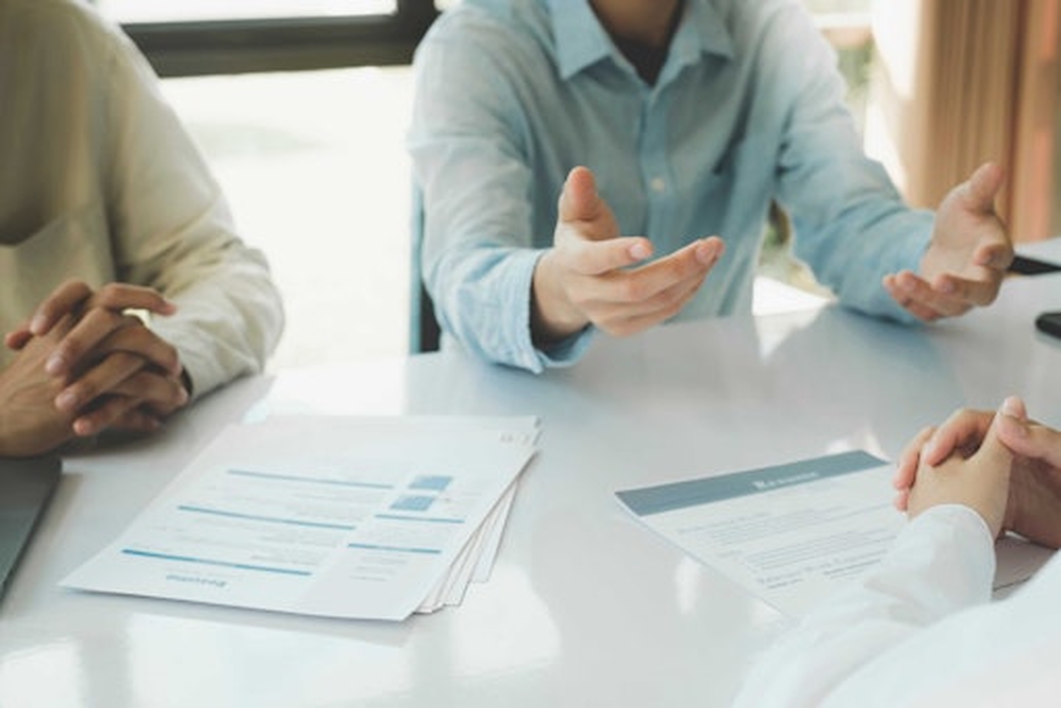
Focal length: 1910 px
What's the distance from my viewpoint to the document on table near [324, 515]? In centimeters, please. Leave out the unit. 115.7
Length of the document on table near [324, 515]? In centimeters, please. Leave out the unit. 29.0
